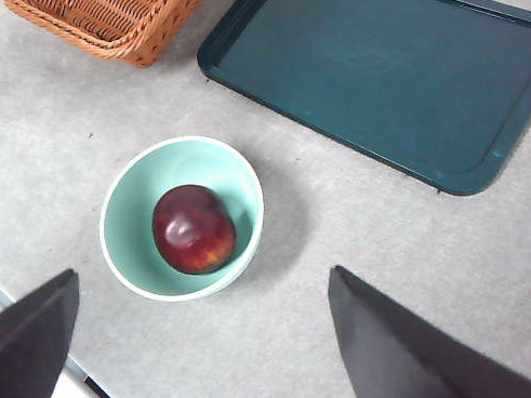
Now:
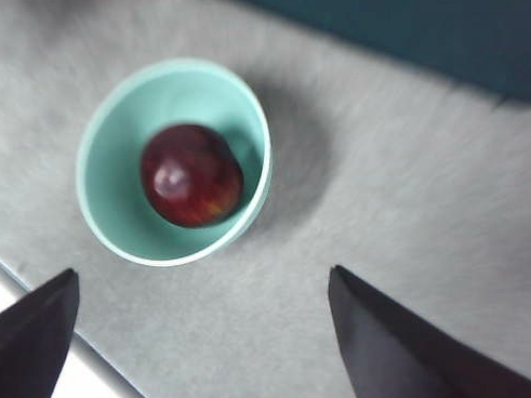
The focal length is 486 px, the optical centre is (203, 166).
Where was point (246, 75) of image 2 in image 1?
[242, 151]
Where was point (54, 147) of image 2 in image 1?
[69, 198]
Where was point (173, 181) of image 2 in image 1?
[181, 231]
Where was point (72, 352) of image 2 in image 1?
[72, 382]
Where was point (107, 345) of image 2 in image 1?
[105, 376]
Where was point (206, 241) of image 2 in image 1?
[202, 285]
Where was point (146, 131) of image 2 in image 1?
[158, 189]
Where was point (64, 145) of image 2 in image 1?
[78, 197]
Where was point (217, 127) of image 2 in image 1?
[218, 190]
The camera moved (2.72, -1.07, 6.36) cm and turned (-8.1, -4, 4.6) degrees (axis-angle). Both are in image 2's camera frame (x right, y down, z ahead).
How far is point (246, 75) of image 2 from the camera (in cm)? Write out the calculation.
Match in image 1: (242, 151)
Lens distortion: small
Corrected for the turn = (242, 151) rotated by (8.1, 4, -4.6) degrees = (273, 77)
Parallax in x = 273 - 246 = 27 px
Pixels from centre = 273 - 203 = 70 px
Depth = (focal length * move right - pixels from centre * move ahead) / parallax = (486 * 2.72 - 70 * 6.36) / 27 = (1321.92 - 445.2) / 27 = 876.72 / 27 = 32.5 cm
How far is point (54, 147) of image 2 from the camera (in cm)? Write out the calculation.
Match in image 1: (69, 198)
Lens distortion: small
Corrected for the turn = (69, 198) rotated by (8.1, 4, -4.6) degrees = (105, 138)
Parallax in x = 105 - 54 = 51 px
Pixels from centre = 105 - 203 = -98 px
Depth = (focal length * move right - pixels from centre * move ahead) / parallax = (486 * 2.72 - (-98) * 6.36) / 51 = (1321.92 - (-623.28)) / 51 = 1945.2 / 51 = 38.1 cm
